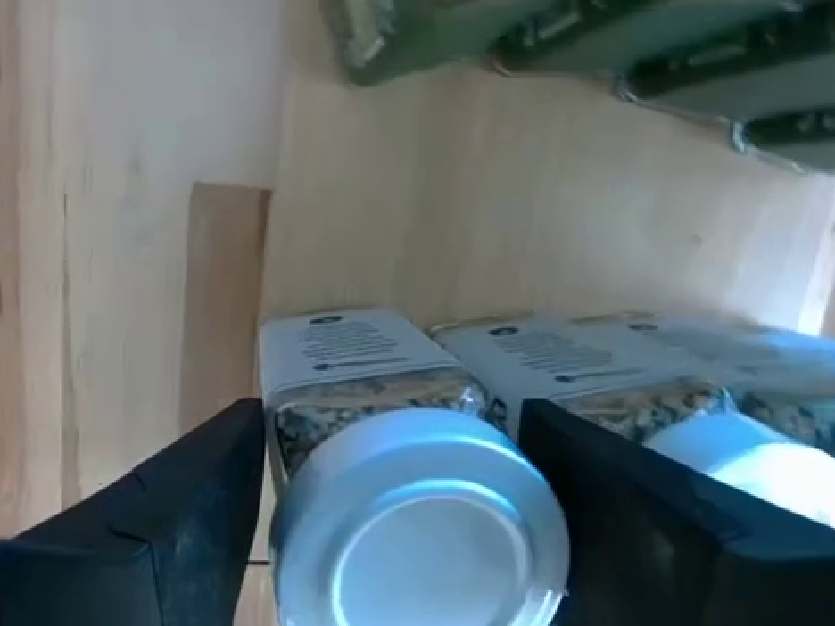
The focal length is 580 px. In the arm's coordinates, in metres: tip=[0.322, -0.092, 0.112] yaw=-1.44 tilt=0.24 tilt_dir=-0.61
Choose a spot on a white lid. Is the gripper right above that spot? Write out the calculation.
White lid: pixel (297, 509)
Spot straight below the gripper: (397, 420)
Gap right in the picture ~ -0.021 m
Gap up in the picture ~ -0.002 m
Picture right, in the arm's axes = (cos(yaw), sin(yaw)) = (cos(-1.44), sin(-1.44)) = (0.130, -0.991)
Picture up, in the arm's axes = (-sin(yaw), cos(yaw)) = (0.991, 0.130)
Move = gap right * picture right + gap up * picture up = -0.021 * (0.130, -0.991) + (-0.002) * (0.991, 0.130) = (-0.005, 0.021) m
Goal = tip + move = (0.322, -0.092) + (-0.005, 0.021) = (0.317, -0.071) m
Distance to move = sqrt((-0.005)**2 + 0.021**2) = 0.022 m
Lined up (within 0.02 m)? 0.022 >= 0.02, so no
